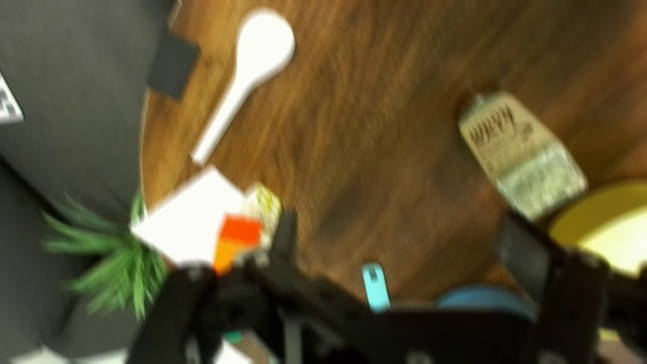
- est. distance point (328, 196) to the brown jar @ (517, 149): 178 millimeters
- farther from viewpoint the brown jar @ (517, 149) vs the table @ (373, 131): the table
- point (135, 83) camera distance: 961 millimeters
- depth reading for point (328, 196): 354 millimeters
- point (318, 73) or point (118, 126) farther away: point (118, 126)
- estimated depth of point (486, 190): 350 millimeters
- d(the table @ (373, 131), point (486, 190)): 126 millimeters
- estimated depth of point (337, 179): 343 millimeters
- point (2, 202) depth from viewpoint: 1081 millimeters
